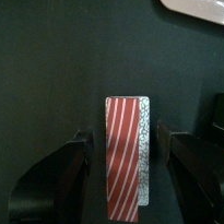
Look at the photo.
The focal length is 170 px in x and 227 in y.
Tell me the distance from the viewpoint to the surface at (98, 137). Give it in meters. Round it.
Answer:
It's roughly 0.16 meters from the lens.
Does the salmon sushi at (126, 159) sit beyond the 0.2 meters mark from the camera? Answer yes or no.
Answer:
No
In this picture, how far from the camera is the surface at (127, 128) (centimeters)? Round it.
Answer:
About 13 centimeters from the camera.
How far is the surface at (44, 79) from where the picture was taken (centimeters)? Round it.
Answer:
16 centimeters from the camera.
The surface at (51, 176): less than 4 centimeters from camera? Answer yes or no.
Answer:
No
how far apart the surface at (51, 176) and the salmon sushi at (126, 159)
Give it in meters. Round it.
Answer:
Roughly 0.06 meters in a straight line.
